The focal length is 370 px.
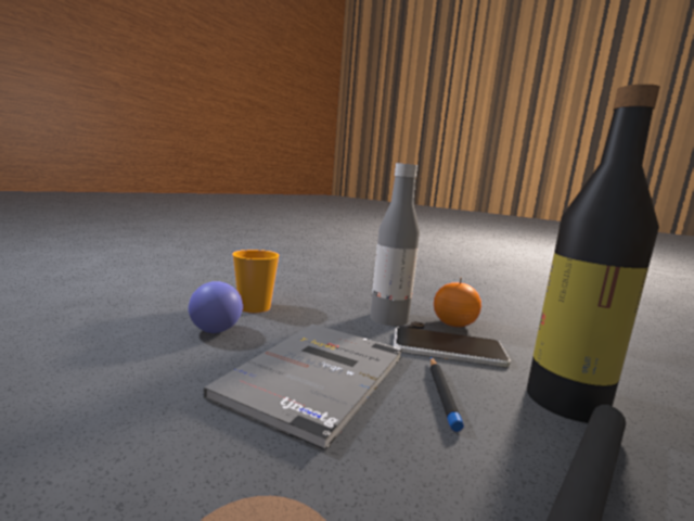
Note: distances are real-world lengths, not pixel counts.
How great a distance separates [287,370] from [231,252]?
0.625 metres

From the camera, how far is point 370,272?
85.0 centimetres

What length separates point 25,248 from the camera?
818 mm

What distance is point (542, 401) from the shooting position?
370mm

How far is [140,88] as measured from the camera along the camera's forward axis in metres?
2.374

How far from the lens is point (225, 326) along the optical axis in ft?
1.502

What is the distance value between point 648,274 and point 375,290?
1027 millimetres

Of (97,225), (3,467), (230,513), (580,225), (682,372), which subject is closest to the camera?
(230,513)

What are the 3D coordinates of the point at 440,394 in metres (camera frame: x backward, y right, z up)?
(-0.363, 0.091, -0.130)

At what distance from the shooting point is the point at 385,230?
1.732 feet

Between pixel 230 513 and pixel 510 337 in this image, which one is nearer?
pixel 230 513

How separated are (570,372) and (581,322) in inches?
1.94

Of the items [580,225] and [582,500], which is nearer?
[582,500]

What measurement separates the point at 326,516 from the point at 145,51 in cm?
288.1

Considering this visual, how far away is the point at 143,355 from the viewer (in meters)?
0.406

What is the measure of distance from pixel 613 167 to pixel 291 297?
47.2cm

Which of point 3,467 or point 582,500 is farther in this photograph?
point 3,467

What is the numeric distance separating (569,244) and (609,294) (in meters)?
0.053

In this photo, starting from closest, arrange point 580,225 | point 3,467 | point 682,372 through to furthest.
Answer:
point 3,467 → point 580,225 → point 682,372

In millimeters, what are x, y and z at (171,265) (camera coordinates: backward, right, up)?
(-776, -363, -10)

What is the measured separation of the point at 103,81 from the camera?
2196mm

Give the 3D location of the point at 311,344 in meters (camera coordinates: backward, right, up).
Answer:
(-0.440, -0.041, -0.099)

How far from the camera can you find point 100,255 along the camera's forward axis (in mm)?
806
